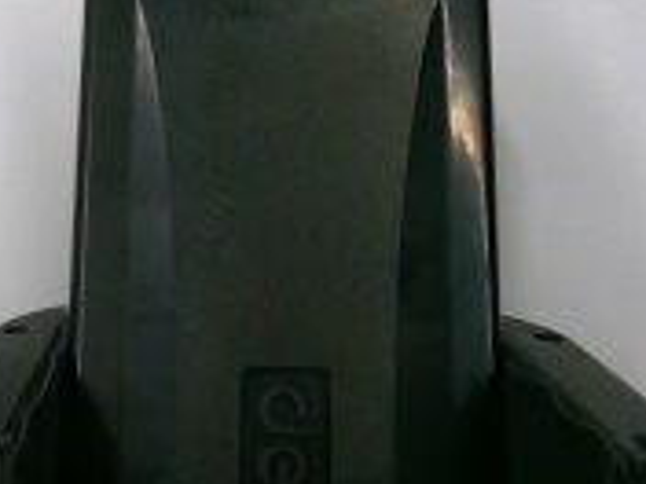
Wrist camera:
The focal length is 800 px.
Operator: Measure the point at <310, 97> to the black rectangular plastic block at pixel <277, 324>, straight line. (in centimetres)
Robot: 2.4
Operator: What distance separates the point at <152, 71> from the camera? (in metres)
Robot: 0.083
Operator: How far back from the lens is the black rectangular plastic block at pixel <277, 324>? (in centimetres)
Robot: 7.7
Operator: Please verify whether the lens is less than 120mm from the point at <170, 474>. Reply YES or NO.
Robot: YES
